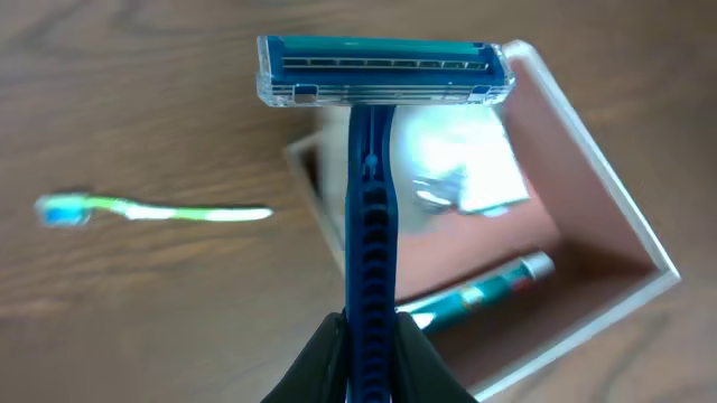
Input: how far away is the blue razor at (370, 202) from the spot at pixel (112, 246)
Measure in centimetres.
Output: Around 31.7 cm.
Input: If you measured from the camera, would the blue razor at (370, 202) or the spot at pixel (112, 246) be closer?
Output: The blue razor at (370, 202).
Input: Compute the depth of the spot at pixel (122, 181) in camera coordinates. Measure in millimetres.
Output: Around 319 mm.
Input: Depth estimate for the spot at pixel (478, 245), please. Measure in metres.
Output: Around 0.318 m.
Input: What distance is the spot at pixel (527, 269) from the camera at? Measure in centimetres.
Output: Around 29.7 cm.
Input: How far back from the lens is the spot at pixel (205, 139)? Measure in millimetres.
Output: Around 331 mm.
